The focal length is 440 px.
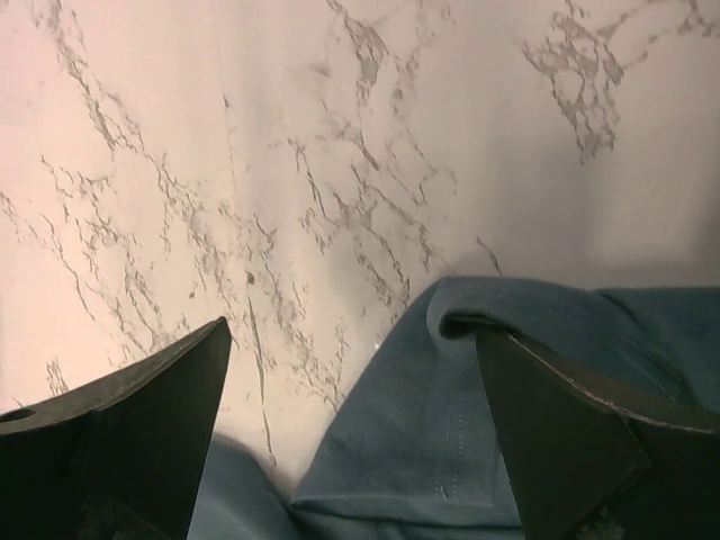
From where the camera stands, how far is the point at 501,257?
17.0 centimetres

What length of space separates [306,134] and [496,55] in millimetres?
83

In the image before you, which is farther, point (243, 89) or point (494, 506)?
point (243, 89)

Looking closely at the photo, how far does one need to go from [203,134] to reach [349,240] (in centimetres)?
9.1

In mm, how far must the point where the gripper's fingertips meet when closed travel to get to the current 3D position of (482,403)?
62

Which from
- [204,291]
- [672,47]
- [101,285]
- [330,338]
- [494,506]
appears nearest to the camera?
[672,47]

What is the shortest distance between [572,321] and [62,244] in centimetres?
27.0

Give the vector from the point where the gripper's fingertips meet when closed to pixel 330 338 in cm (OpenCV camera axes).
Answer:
(-1.1, 1.0, 5.2)

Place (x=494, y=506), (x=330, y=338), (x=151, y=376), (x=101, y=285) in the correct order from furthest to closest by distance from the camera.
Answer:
1. (x=101, y=285)
2. (x=330, y=338)
3. (x=494, y=506)
4. (x=151, y=376)

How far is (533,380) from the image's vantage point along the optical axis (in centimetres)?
10.3

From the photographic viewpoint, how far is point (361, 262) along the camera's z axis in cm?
19.1

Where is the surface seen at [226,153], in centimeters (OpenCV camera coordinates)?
(-6.2, -5.6, 20.8)

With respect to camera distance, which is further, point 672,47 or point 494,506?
point 494,506

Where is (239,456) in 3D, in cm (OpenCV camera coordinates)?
(-6.1, 9.5, 22.5)

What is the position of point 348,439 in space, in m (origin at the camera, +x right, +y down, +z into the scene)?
(-0.004, 0.072, 0.187)

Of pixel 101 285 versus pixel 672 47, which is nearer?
pixel 672 47

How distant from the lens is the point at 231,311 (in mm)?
219

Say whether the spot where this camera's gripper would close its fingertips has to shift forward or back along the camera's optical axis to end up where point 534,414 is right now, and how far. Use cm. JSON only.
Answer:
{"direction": "back", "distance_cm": 4.6}

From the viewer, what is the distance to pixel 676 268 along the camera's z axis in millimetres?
150

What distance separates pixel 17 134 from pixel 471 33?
0.26 metres

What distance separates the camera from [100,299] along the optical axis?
9.84 inches

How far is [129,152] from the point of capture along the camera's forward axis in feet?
0.75

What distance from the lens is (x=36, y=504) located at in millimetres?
62

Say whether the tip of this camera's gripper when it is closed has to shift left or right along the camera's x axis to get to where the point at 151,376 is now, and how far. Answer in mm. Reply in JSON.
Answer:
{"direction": "left", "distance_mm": 44}

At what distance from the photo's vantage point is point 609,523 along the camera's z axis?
7.4 centimetres

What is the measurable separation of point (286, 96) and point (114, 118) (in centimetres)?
10.4

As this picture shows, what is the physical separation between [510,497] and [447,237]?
103 millimetres
